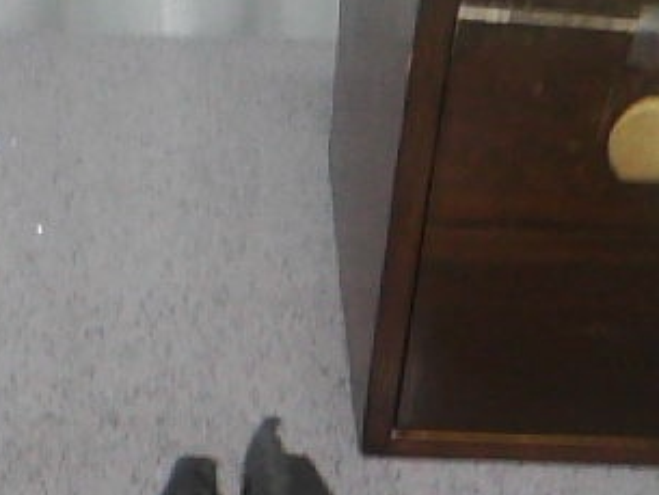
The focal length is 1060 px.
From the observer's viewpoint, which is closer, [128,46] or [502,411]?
[502,411]

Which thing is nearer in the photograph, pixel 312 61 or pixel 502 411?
pixel 502 411

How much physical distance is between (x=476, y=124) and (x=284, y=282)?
209 mm

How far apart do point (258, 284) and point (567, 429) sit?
0.178 metres

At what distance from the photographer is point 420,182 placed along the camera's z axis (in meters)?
0.369

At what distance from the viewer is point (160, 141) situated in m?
0.663

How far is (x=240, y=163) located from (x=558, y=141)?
31.4 cm

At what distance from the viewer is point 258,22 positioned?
803 millimetres

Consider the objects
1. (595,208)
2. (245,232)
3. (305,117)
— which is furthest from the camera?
(305,117)

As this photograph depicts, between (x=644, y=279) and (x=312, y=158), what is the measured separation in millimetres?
299

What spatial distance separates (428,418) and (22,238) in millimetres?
256

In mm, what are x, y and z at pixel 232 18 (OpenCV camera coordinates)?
(-73, -171, 799)

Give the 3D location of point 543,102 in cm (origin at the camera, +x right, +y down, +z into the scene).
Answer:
(6.9, -4.7, 35.2)

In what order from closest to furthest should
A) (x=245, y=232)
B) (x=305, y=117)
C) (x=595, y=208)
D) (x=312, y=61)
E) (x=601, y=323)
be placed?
(x=595, y=208)
(x=601, y=323)
(x=245, y=232)
(x=305, y=117)
(x=312, y=61)

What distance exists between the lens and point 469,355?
40.9 cm

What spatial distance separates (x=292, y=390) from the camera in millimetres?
472

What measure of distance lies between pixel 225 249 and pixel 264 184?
7.2cm

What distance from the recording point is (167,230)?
578 mm

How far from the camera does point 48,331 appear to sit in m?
0.496

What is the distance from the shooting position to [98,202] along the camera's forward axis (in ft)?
1.960

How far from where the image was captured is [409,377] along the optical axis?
414 mm

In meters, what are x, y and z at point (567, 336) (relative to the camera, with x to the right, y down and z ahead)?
(0.089, 0.033, 0.405)

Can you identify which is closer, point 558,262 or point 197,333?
point 558,262
